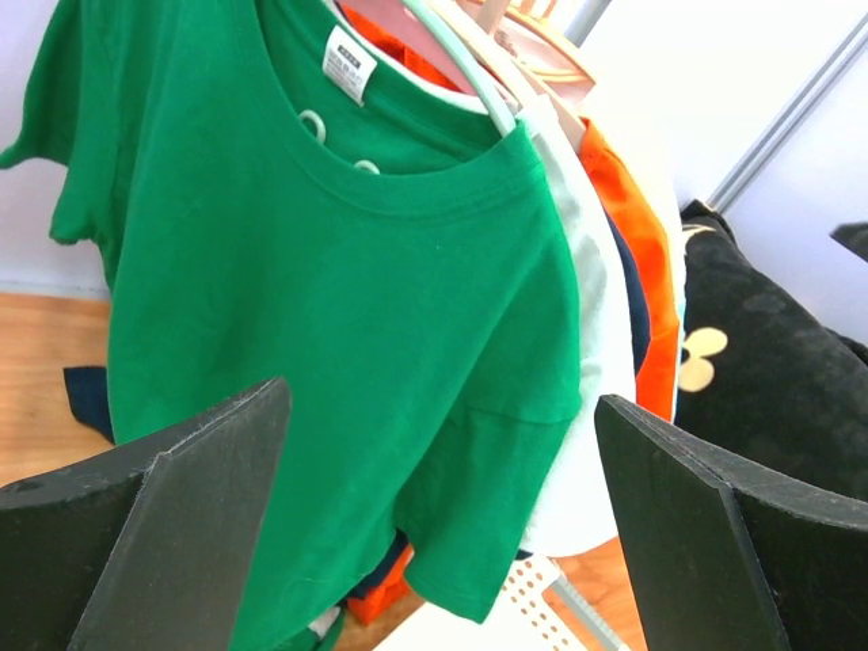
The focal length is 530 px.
Tell me how much farther the gripper must advance to line up with the green t-shirt near x=408, y=292. (Unit: centimetres)
Answer:
11.8
Would you need to slide right to line up with the green t-shirt near x=408, y=292?
Answer:
no
